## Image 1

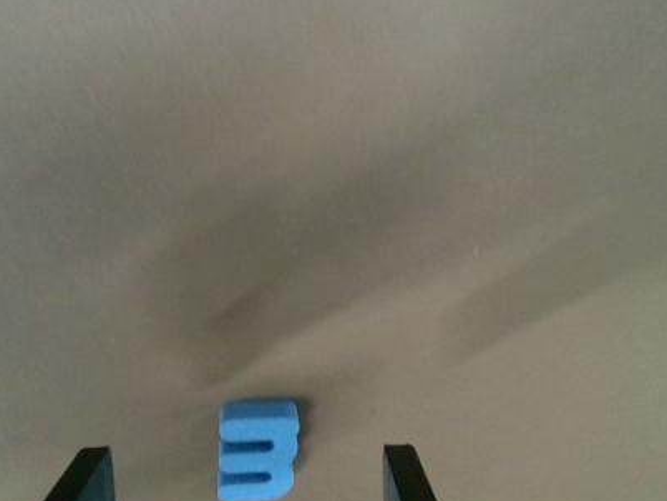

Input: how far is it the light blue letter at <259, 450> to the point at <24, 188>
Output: around 10.4 cm
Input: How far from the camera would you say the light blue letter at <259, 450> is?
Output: around 19.8 cm
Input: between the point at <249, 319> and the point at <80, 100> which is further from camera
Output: the point at <249, 319>
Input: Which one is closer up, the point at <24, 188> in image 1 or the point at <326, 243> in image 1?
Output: the point at <24, 188> in image 1
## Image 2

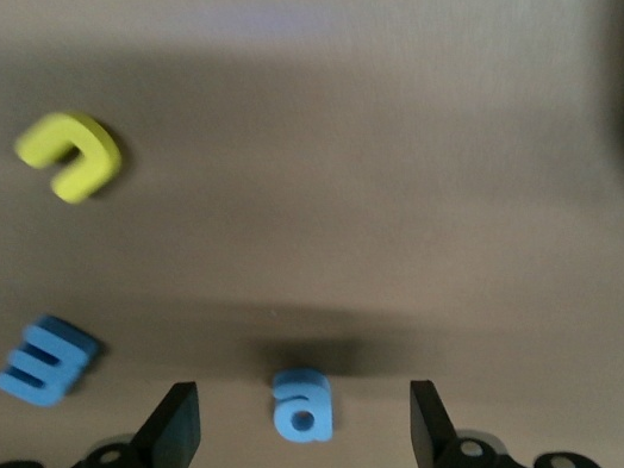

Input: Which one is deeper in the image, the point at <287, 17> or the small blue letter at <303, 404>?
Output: the small blue letter at <303, 404>
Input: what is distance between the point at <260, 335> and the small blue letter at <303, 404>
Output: around 3.4 cm
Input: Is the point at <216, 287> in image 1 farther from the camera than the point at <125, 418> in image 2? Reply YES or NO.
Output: NO
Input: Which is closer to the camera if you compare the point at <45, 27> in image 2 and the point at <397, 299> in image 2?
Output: the point at <45, 27> in image 2
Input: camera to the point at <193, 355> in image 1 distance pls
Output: around 18.2 cm
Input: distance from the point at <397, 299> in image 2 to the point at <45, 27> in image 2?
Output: around 14.4 cm
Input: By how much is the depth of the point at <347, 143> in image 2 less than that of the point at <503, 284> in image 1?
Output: 3.9 cm
